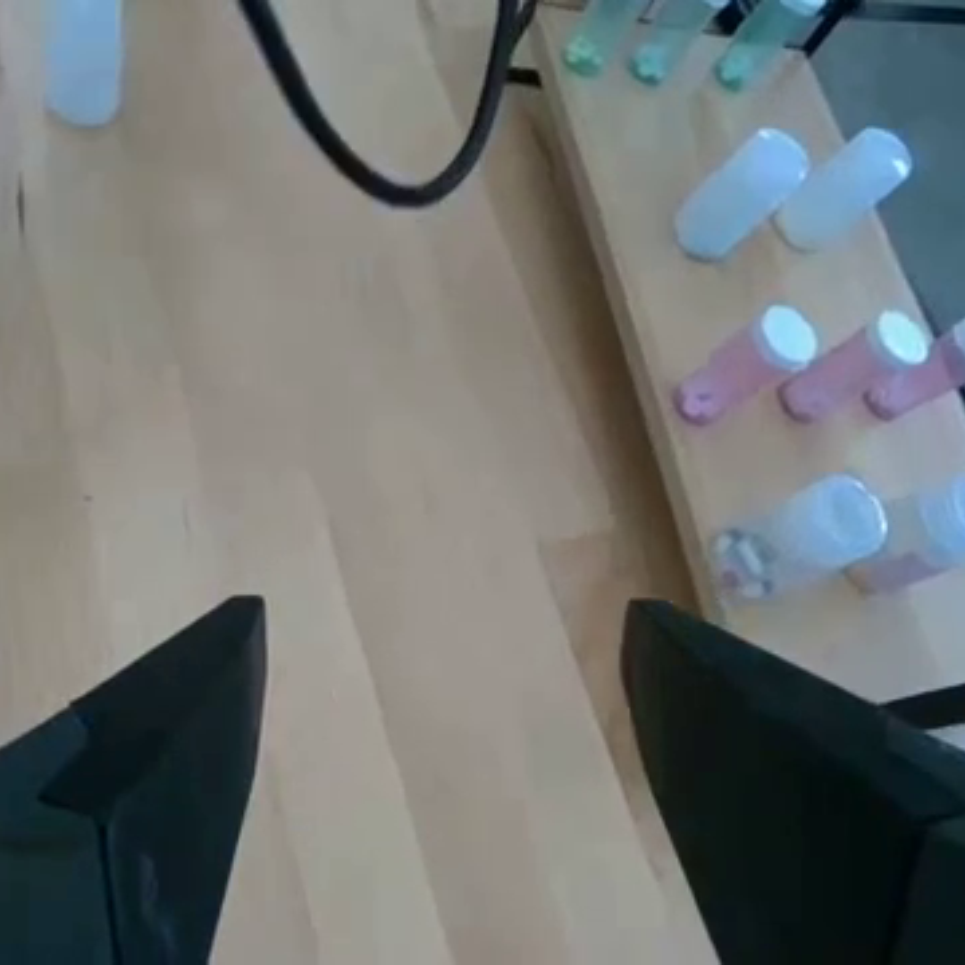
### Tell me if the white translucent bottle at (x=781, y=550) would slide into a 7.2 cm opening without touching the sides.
Yes.

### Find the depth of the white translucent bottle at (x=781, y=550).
Roughly 34.5 cm.

